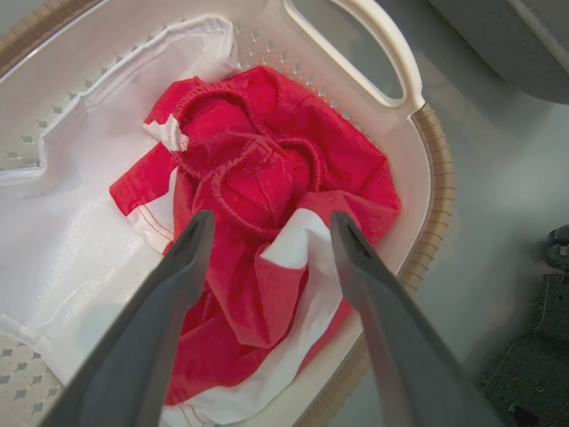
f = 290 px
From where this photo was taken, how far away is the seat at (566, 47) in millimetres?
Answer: 255 millimetres.
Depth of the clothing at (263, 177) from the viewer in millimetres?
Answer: 187 millimetres.
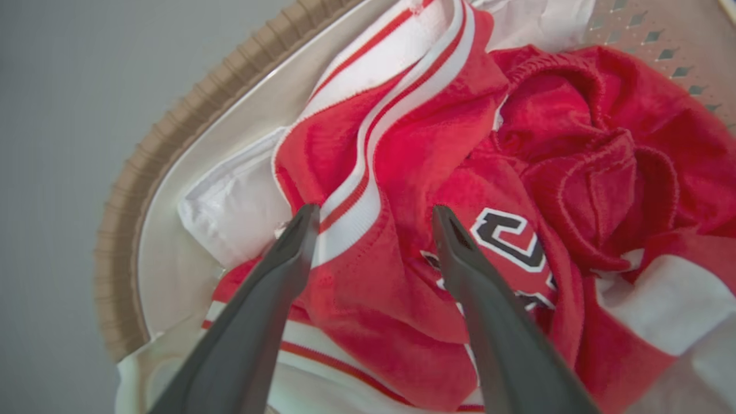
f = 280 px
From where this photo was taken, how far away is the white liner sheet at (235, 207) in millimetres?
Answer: 127 millimetres.
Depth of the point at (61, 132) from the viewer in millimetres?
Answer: 246 millimetres.
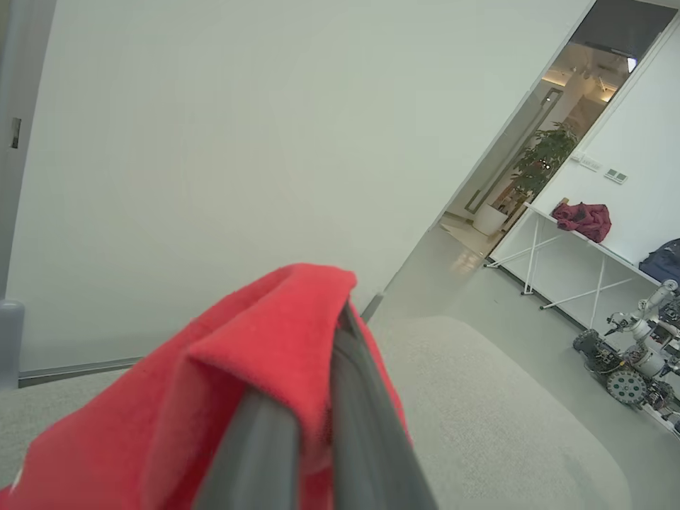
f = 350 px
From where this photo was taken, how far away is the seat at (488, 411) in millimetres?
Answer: 619 millimetres.
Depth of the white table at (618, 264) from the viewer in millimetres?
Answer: 3111 millimetres.
